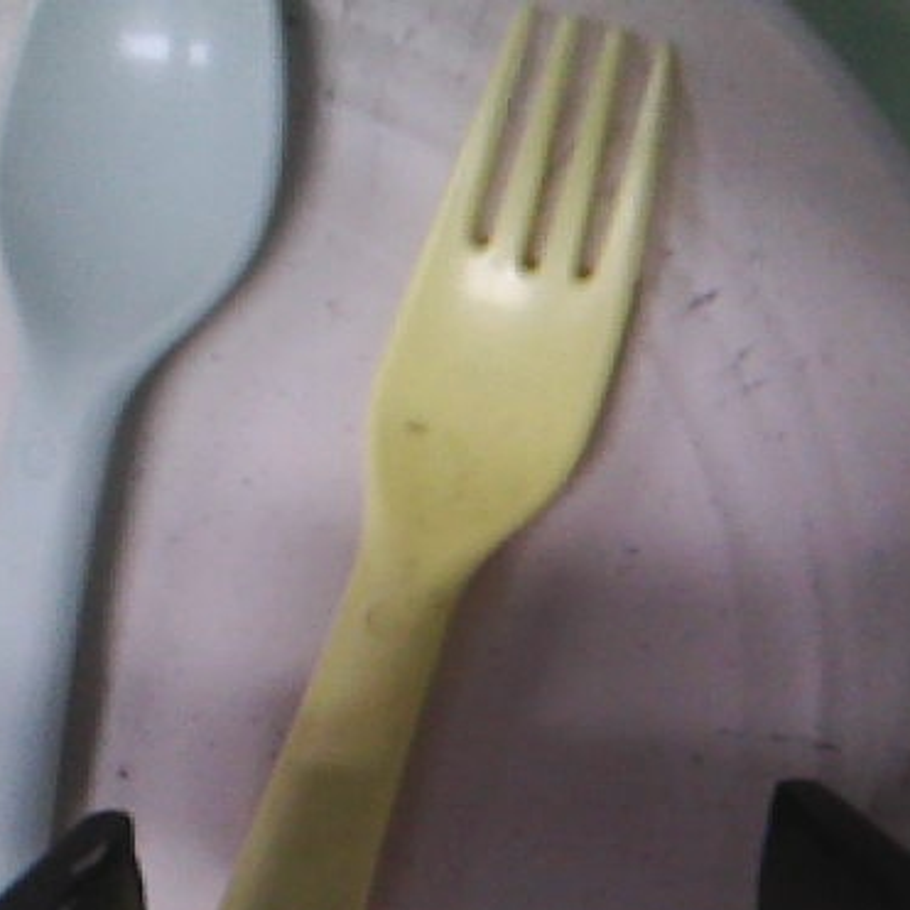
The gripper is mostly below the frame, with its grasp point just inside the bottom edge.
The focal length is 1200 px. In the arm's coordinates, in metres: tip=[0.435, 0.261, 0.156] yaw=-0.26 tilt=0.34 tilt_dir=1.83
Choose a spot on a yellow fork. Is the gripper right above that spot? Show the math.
Yellow fork: pixel (494, 374)
Where the gripper would land: (506, 822)
Offset right in the image ≈ 0.001 m
Offset up in the image ≈ 0.051 m
Image right, in the arm's axes = (cos(yaw), sin(yaw)) = (cos(-0.26), sin(-0.26)) = (0.966, -0.257)
Image up, in the arm's axes = (-sin(yaw), cos(yaw)) = (0.257, 0.966)
Move = offset right · image right + offset up · image up = 0.001 · (0.966, -0.257) + 0.051 · (0.257, 0.966) = (0.014, 0.049) m
Goal = tip + move = (0.435, 0.261) + (0.014, 0.049) = (0.449, 0.310) m
Length of the move = √(0.014² + 0.049²) = 0.051 m
Lined up (within 0.02 m)? 0.051 ≥ 0.02, so no
